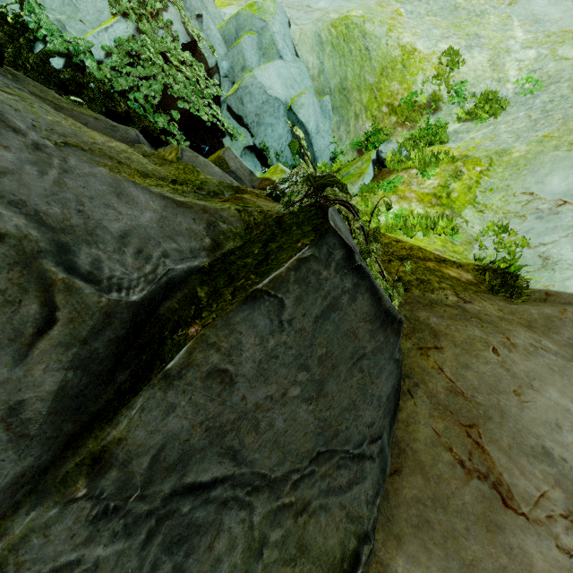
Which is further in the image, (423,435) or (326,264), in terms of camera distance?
(423,435)

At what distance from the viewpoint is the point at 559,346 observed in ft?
11.4

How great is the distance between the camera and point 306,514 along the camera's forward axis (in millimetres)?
1633

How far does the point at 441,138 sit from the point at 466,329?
857cm

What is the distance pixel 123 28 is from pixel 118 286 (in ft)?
29.5

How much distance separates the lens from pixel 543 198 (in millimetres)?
6195

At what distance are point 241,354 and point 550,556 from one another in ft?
10.5

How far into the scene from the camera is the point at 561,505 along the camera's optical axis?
8.00 ft

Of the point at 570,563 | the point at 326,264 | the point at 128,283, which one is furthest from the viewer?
the point at 570,563

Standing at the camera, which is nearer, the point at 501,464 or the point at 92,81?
the point at 501,464

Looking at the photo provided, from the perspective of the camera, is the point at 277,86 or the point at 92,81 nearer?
the point at 92,81

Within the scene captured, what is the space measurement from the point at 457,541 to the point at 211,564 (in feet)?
7.16

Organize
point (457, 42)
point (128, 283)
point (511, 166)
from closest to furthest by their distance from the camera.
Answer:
point (128, 283)
point (511, 166)
point (457, 42)

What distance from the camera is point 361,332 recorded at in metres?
1.69

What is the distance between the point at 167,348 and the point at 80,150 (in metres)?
3.24

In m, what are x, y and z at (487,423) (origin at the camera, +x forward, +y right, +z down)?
(2.63, 1.85, 1.26)

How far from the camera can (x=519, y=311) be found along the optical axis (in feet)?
13.0

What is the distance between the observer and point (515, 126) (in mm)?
8141

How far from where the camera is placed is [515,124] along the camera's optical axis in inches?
323

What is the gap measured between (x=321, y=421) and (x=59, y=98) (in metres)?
6.38

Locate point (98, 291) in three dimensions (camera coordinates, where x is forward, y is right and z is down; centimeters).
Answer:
(99, -65, 2)

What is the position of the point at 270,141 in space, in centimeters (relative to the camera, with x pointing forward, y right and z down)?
(1238, -68, -628)

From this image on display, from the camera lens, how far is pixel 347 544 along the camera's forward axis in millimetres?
1724
